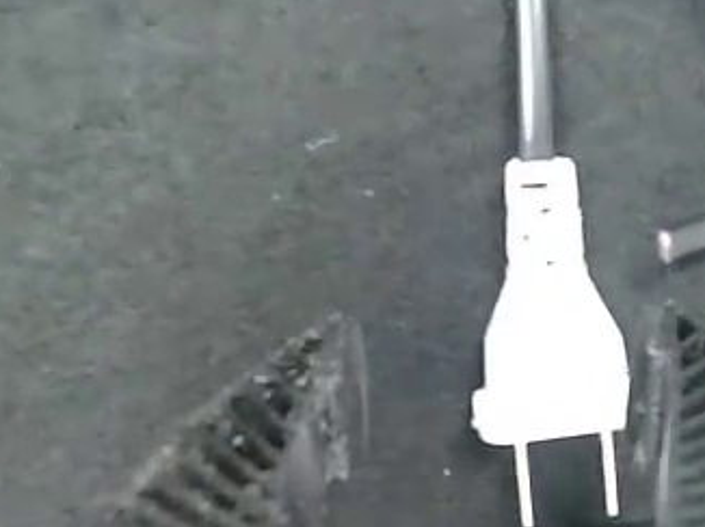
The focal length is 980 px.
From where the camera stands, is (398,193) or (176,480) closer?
(176,480)

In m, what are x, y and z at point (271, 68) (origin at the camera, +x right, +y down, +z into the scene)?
(-0.011, -0.028, 0.139)

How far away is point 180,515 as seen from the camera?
96 mm

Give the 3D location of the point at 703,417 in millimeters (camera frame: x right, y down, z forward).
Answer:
(37, 17, 103)

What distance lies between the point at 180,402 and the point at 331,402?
0.039 m

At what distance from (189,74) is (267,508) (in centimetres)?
6.7

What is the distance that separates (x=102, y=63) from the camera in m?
0.140

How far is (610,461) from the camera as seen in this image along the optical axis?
5.75 inches

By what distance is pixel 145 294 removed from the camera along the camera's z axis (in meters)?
0.145

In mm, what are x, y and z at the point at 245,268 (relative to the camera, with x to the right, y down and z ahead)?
(-15, 1, 144)

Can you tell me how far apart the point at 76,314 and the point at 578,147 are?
0.076 meters

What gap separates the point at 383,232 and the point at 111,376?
1.76 inches

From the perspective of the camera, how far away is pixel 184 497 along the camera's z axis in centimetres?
9.8

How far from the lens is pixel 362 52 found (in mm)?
138

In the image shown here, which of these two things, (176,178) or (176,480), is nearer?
(176,480)

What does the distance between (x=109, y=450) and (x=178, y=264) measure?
0.030m

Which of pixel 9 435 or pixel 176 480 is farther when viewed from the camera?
pixel 9 435

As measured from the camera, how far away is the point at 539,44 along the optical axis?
0.441 ft

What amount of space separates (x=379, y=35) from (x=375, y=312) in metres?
0.040

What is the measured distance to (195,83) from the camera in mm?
140

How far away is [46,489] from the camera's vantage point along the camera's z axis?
0.496ft
